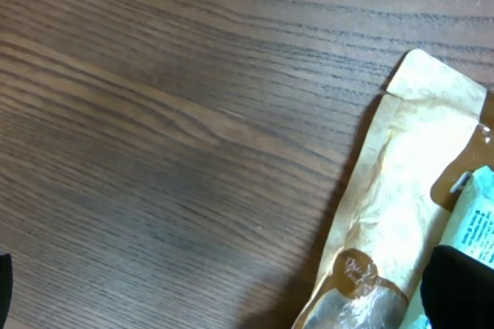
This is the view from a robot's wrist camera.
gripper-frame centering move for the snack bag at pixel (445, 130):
right: 11.6 cm, then down: 2.2 cm
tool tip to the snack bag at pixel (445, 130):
16.1 cm
